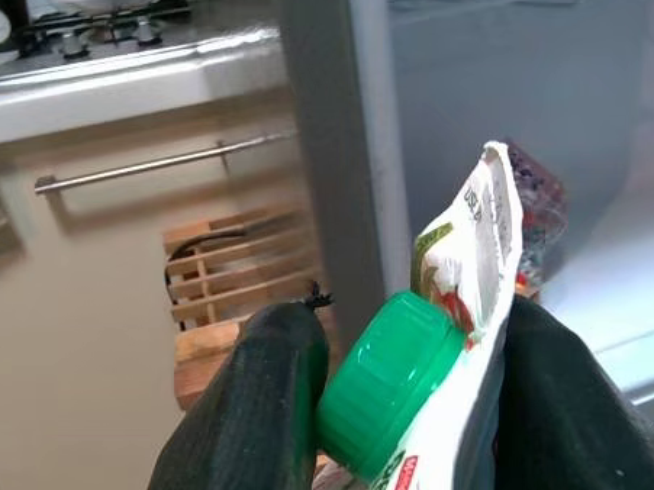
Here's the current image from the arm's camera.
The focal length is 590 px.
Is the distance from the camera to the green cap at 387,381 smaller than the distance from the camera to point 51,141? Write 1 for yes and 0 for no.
1
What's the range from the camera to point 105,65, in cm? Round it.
~60 centimeters.
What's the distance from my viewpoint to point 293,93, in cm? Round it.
~18 centimeters.
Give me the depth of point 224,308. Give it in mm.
~497 millimeters.
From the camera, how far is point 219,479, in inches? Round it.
~2 inches.
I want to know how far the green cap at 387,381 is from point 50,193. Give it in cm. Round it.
~60 centimeters.
